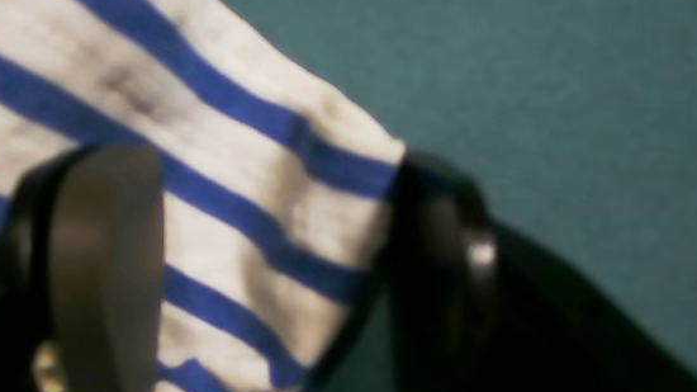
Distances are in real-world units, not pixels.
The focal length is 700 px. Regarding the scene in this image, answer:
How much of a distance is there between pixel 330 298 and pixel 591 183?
1.61 inches

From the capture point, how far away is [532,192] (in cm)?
10.6

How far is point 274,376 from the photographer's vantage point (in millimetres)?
110

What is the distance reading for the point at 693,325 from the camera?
10.2 centimetres

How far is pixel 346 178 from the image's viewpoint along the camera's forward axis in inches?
4.24

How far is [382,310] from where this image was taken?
0.105 meters

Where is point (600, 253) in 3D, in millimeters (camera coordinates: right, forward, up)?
(35, 104, -8)

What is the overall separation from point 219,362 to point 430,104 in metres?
0.053

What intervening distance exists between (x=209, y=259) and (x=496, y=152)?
0.048 meters

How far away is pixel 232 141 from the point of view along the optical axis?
4.51 inches

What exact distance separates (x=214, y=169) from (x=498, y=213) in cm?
4.6

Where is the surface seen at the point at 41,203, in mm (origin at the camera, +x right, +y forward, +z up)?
(-37, 80, -1)

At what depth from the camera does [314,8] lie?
0.112 m

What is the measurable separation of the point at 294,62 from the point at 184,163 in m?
0.025

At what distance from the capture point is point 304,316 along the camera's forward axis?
0.346 ft

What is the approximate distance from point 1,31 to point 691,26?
0.340 ft

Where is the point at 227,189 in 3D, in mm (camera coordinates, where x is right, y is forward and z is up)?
(-20, 114, 1)

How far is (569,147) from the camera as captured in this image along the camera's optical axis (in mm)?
105
